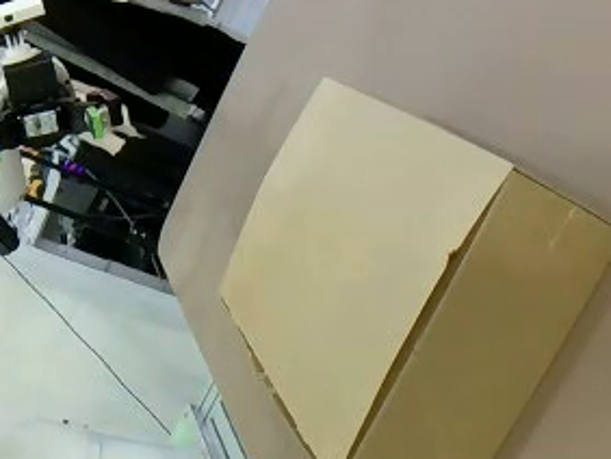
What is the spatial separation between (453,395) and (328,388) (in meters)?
0.068

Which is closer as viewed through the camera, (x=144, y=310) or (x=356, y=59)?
(x=356, y=59)

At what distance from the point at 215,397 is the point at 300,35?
1.630 feet

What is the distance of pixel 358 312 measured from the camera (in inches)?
16.06

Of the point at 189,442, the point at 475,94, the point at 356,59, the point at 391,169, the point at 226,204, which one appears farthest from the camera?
the point at 189,442

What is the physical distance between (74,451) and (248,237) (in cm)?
48.5

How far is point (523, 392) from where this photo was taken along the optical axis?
1.298 ft

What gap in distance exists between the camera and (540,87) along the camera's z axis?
0.481 meters

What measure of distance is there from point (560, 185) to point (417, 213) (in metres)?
0.100

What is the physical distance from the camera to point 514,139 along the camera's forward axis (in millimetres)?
486

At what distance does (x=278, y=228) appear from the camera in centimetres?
53.0

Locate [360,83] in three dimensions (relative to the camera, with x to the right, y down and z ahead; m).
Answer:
(0.049, -0.131, 0.696)

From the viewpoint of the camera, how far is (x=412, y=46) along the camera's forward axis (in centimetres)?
63.8

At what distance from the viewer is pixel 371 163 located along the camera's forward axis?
453 millimetres

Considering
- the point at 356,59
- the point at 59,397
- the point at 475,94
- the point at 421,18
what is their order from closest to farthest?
the point at 475,94 → the point at 421,18 → the point at 356,59 → the point at 59,397

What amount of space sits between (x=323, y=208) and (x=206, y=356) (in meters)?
0.338

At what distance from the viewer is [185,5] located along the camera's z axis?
2.033 metres

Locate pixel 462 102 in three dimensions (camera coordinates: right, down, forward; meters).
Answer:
(0.111, -0.091, 0.549)

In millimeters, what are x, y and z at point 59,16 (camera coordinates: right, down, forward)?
(-599, -530, 1826)

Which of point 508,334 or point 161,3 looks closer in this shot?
point 508,334

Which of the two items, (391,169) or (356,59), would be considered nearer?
(391,169)

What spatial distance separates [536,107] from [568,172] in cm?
6.2

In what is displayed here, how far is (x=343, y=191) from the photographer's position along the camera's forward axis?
0.468m
